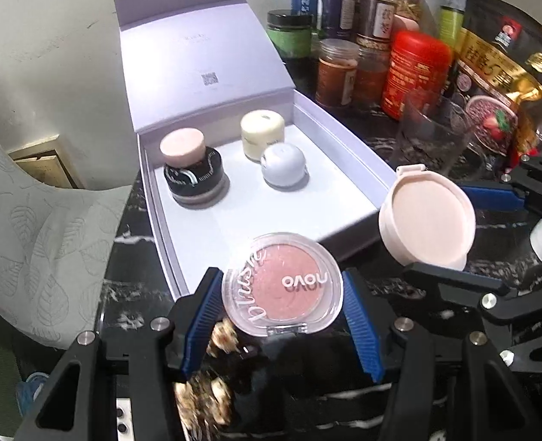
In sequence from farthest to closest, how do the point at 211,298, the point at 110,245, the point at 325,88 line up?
the point at 110,245, the point at 325,88, the point at 211,298

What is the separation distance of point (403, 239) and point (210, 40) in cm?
37.2

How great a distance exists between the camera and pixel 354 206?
11.12 inches

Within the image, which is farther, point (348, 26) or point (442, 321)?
point (348, 26)

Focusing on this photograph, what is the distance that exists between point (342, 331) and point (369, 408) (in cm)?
7.4

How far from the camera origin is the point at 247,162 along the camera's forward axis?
326 millimetres

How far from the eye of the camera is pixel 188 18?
1.036 ft

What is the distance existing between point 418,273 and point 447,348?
0.053 meters

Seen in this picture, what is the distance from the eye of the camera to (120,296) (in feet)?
0.731

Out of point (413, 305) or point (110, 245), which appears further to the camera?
point (110, 245)

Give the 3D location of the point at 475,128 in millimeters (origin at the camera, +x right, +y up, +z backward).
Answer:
(218, 95, -207)

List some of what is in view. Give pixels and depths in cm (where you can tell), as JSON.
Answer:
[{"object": "white phone", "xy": [128, 421]}, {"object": "pink lid", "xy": [182, 145], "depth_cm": 26.5}, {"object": "open lilac gift box", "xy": [371, 165], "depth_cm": 26.3}, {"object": "round clear blush compact", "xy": [281, 289]}, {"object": "pale blue round jar", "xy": [284, 164], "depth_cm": 27.8}, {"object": "red tin", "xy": [418, 73], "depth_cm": 31.1}]

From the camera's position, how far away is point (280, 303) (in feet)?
0.375

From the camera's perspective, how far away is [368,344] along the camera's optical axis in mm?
77

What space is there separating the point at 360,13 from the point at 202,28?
0.255 m

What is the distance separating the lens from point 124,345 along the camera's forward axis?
0.070m

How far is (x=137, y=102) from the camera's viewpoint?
0.284 m

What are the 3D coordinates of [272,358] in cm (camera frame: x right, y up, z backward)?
(0.0, -11.2, -19.4)
